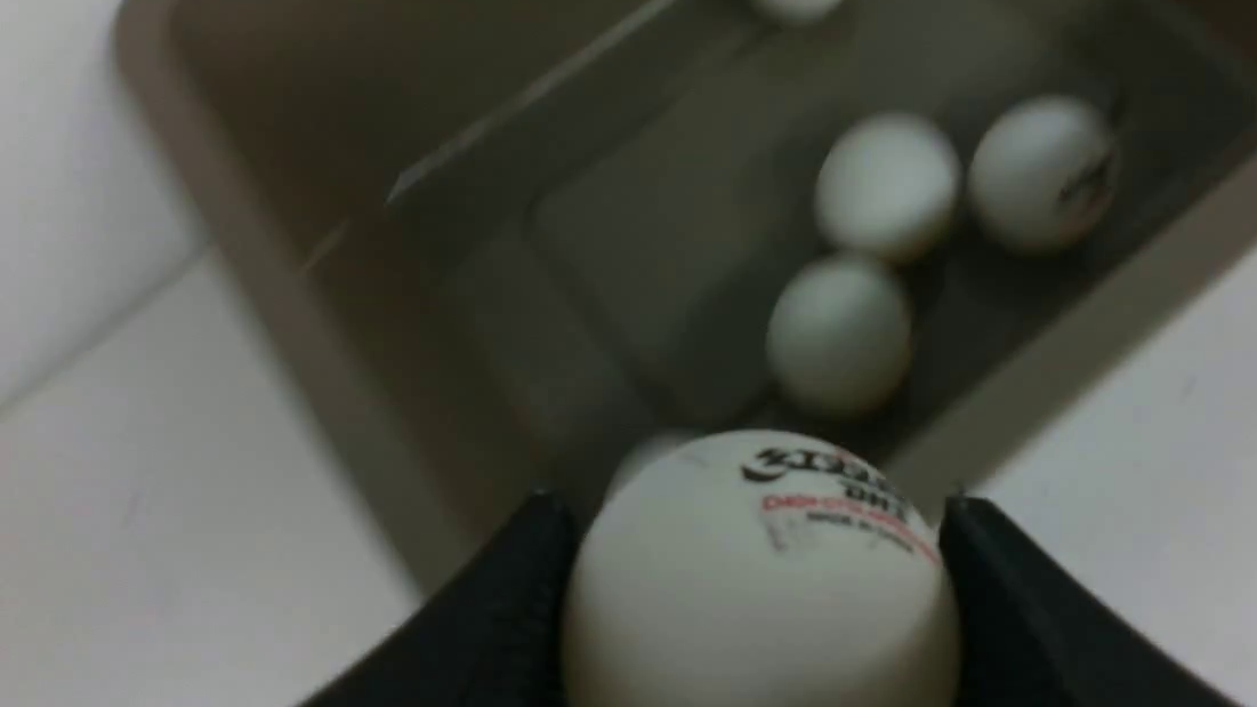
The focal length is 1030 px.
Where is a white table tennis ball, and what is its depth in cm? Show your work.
Pixel: (758, 603)
Endpoints: (572, 573), (945, 573)
Span in pixels = 945 - 572 = 373 px
Physical span ~ 3.7 cm
Depth = focal length * physical span / span in pixels = 1030 * 3.7 / 373 = 10.2 cm
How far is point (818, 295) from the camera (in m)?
0.285
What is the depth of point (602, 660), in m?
0.099
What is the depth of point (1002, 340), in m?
0.313
